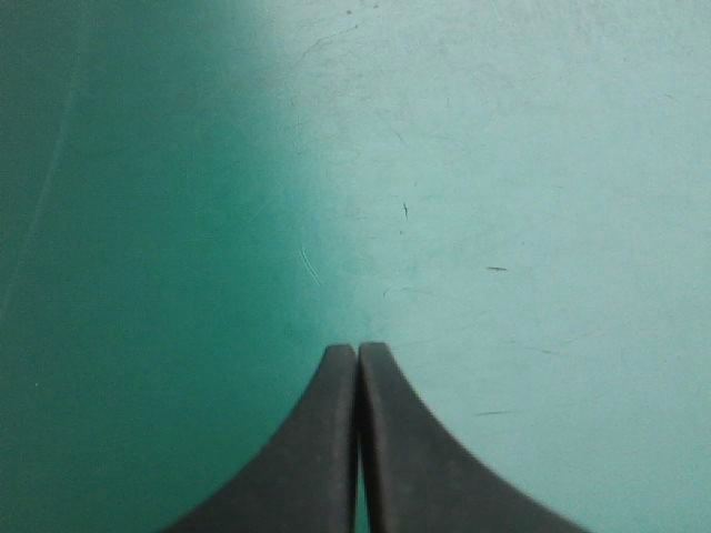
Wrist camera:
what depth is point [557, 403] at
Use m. Roughly 0.226 m from the viewpoint.
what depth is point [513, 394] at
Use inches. Its depth is about 9.0 in.
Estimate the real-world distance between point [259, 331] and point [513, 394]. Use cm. I get 11.2 cm.
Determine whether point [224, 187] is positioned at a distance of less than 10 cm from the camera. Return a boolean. False
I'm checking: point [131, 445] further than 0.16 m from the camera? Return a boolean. True
